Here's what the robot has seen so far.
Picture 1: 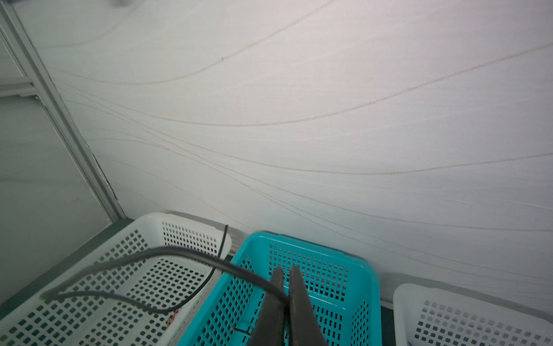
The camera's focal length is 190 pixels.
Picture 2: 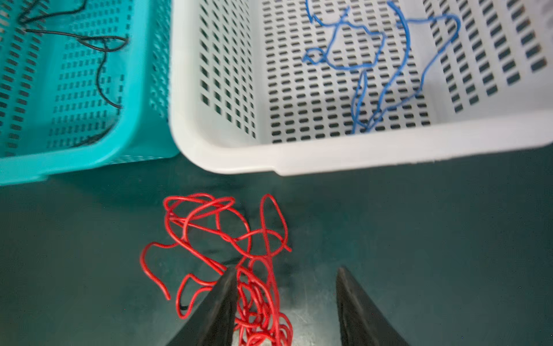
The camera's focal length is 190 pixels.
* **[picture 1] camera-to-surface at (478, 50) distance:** 0.196 m
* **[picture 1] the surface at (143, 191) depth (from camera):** 0.549 m
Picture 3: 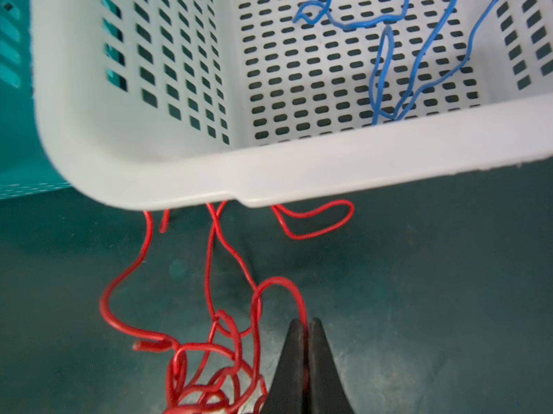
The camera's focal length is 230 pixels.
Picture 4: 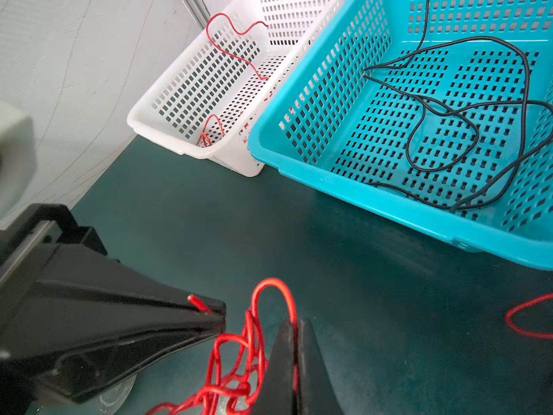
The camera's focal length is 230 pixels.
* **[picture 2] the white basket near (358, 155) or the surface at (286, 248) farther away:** The surface at (286, 248)
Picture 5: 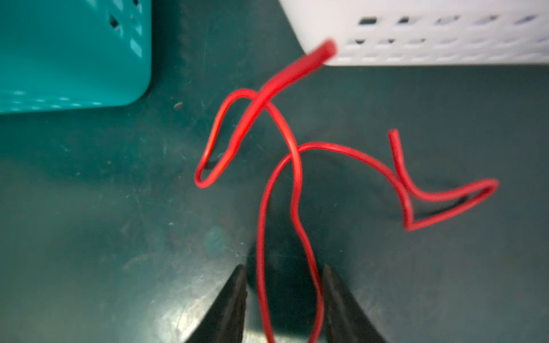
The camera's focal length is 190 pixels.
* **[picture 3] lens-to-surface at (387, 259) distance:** 0.155 m
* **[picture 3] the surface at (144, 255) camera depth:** 0.187 m
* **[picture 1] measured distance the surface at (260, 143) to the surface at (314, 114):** 0.106 m
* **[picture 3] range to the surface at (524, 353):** 0.134 m
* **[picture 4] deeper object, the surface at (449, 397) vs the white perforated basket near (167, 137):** The white perforated basket near (167, 137)
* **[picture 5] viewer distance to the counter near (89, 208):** 0.108 m
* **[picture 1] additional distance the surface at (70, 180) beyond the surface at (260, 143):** 0.196 m
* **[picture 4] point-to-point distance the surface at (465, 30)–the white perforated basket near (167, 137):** 0.432 m
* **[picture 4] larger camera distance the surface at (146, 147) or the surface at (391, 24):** The surface at (146, 147)
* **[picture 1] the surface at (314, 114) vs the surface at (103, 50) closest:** The surface at (314, 114)
